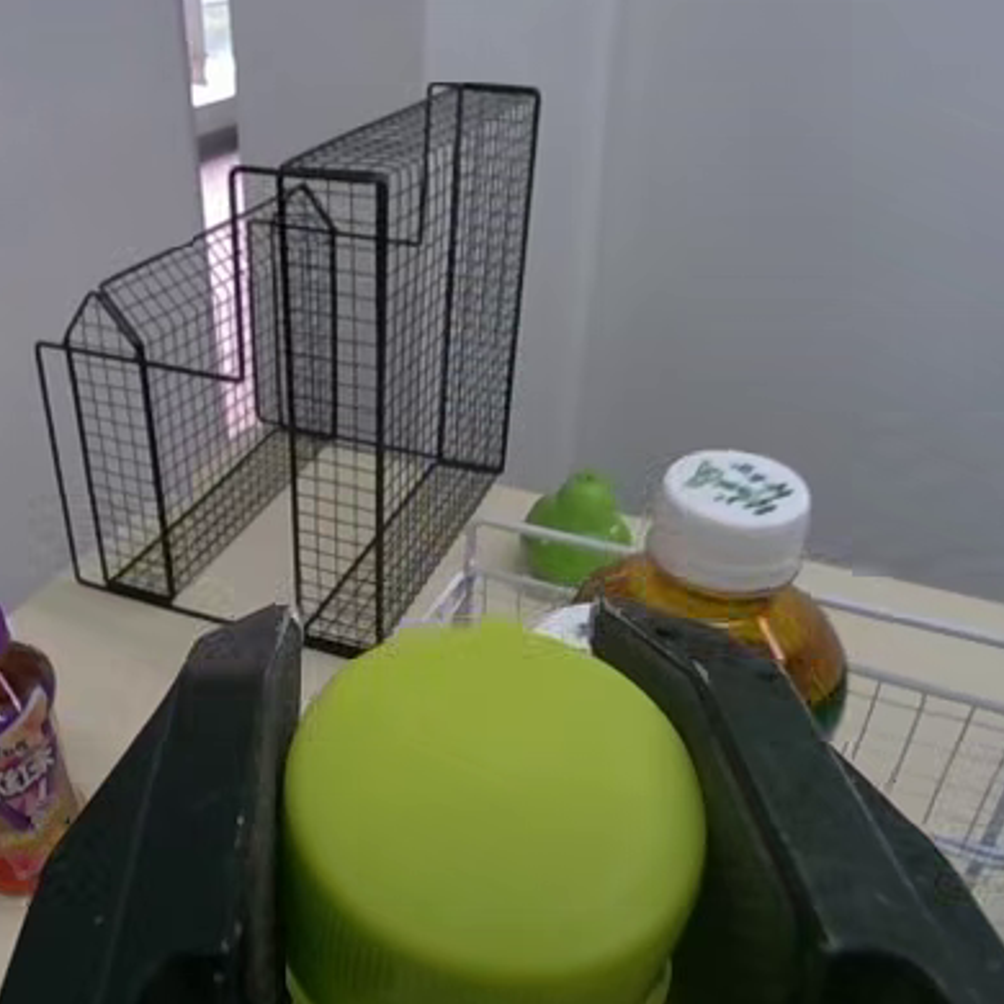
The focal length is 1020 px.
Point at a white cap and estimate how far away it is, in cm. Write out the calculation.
Pixel: (732, 511)
Endpoints: (655, 508), (804, 535)
Apparent size = √((804 - 655)² + (535 - 508)²) = 151 px
True size ≈ 2.8 cm
Distance from the camera = focal length · true size / apparent size = 1020 · 2.8 / 151 = 18.9 cm
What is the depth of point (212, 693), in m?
0.07
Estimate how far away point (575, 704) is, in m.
0.08
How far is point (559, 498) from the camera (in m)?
0.62
